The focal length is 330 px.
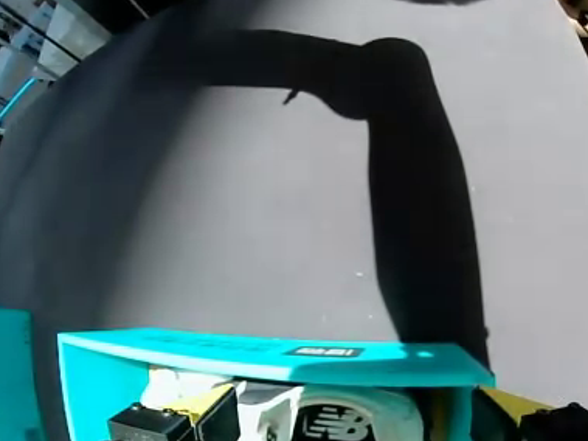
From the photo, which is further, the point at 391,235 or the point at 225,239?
the point at 225,239

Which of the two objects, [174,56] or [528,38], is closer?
[528,38]

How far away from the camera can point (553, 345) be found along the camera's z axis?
0.225 meters

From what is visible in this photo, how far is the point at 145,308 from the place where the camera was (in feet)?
1.284

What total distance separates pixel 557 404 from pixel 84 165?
0.786 metres

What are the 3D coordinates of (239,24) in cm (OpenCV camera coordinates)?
(-10.4, -32.7, 47.3)

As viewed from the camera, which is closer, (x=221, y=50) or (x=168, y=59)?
(x=221, y=50)

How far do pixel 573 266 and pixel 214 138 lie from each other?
44.2 cm

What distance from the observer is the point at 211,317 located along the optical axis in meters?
0.352

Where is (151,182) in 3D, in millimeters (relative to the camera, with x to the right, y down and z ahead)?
(-205, -59, 438)

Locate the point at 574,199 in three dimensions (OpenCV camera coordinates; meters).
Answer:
(0.287, -0.034, 0.250)

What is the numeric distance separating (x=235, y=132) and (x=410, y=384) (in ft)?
1.162

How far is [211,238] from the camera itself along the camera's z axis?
1.236 ft

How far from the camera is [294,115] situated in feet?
1.251

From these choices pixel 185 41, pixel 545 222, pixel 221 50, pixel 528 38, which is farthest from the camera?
pixel 185 41

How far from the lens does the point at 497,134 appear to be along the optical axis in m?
0.296

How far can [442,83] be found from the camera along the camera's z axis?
331 millimetres

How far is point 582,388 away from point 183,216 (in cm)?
49.8

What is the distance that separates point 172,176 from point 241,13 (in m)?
0.307

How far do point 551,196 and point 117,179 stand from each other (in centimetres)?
58.6

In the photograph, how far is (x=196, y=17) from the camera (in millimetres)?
528

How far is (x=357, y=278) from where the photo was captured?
1.011 feet

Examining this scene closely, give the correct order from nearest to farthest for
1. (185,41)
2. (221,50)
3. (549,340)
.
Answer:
(549,340) < (221,50) < (185,41)
